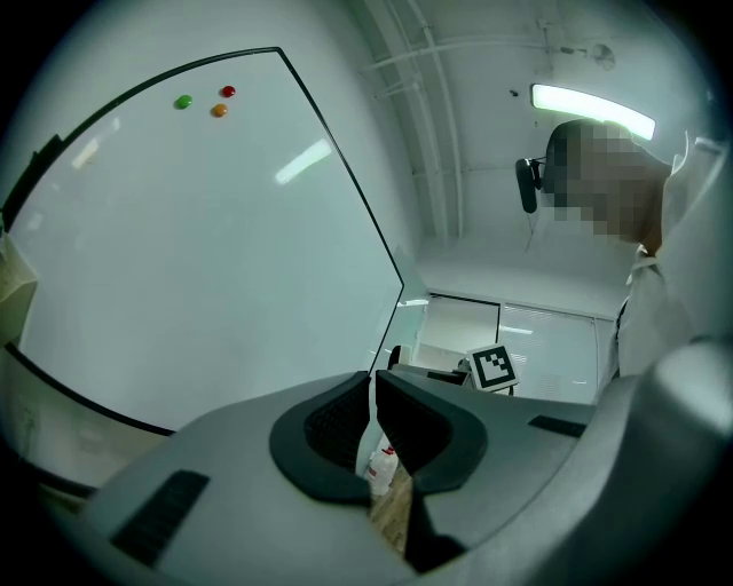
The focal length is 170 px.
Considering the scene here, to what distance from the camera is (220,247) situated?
271mm

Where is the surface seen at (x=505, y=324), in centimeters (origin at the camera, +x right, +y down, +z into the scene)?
(172.2, 41.2, 181.6)

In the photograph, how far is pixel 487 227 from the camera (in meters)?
2.37

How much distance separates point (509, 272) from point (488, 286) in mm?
413

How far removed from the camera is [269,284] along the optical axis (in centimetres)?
37.4

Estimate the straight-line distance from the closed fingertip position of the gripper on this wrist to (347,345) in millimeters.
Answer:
578

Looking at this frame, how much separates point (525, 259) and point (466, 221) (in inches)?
43.20

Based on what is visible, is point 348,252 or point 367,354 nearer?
point 348,252

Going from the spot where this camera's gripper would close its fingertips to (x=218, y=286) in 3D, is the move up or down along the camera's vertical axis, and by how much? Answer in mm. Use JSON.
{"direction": "up", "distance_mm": 63}

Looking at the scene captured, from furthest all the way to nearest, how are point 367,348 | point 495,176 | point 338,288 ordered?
point 495,176 > point 367,348 > point 338,288

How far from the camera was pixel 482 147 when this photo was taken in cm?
146.4

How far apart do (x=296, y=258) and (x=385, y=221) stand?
1.40 m

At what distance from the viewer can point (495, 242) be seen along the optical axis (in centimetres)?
237.9

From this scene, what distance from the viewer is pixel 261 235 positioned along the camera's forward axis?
34.1 cm

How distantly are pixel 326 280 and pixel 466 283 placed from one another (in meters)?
2.37

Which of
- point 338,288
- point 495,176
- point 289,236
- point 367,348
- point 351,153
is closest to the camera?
point 289,236

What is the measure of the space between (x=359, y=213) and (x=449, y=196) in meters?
2.27

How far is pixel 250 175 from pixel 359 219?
1.320ft

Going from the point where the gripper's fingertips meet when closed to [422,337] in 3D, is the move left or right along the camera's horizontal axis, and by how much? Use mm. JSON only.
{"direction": "right", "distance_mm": 708}

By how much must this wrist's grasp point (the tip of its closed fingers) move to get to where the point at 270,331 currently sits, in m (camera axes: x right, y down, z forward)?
(-0.248, 0.044, 0.276)

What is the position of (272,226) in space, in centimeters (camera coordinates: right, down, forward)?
(-22.4, -15.3, 35.7)

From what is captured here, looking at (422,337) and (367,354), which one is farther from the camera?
(422,337)

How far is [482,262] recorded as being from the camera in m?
2.34

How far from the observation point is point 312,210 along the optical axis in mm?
444

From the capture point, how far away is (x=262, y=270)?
0.35 metres

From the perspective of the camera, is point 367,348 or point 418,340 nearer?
point 367,348

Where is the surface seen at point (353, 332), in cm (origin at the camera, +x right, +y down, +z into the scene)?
(-6.1, 16.6, 68.7)
